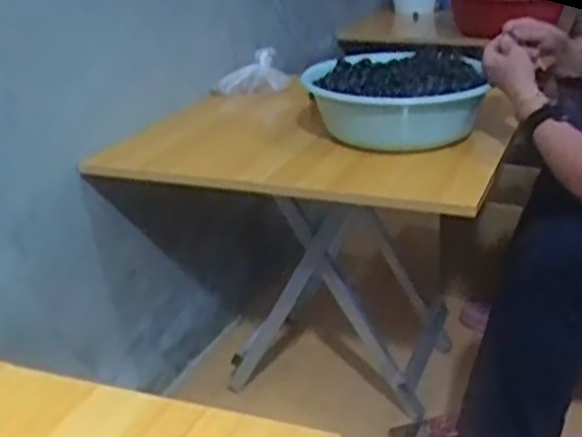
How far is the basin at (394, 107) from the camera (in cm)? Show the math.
Endpoints: (311, 95), (489, 86)
Physical size ~ 28.2 cm
Size in the image = sqrt((489 - 311)**2 + (95 - 86)**2) = 178 px
Focal length ~ 760 px
Depth = focal length * physical size / size in the image = 760 * 28.2 / 178 = 120.4 cm
